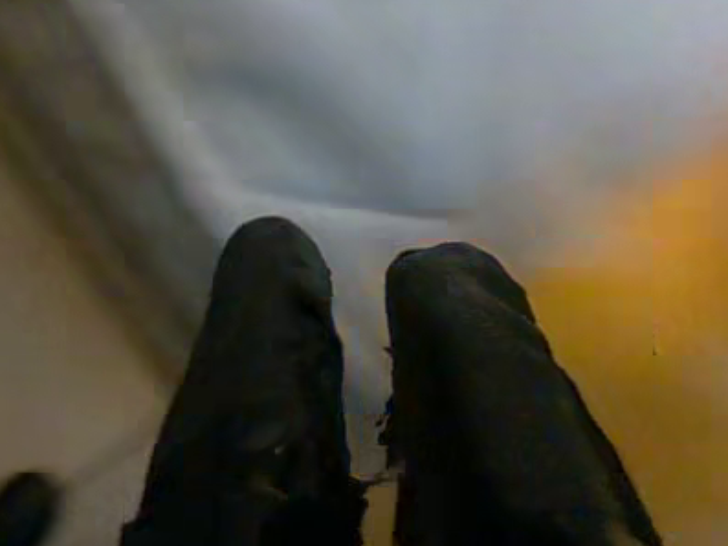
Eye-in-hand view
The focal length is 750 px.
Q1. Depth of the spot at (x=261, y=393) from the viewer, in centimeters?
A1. That's 6.5 cm.

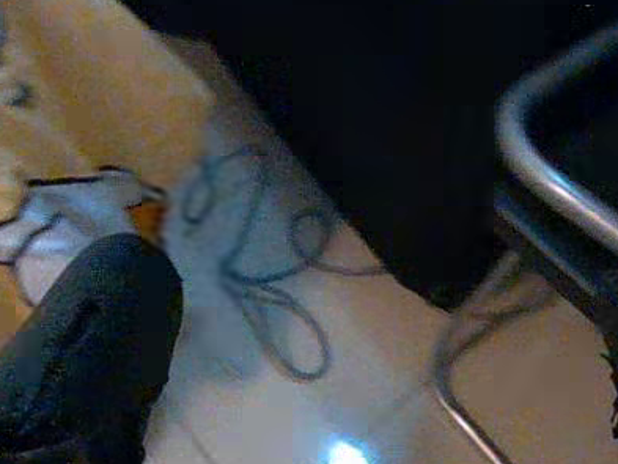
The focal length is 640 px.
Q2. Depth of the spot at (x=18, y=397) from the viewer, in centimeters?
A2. That's 6.3 cm.

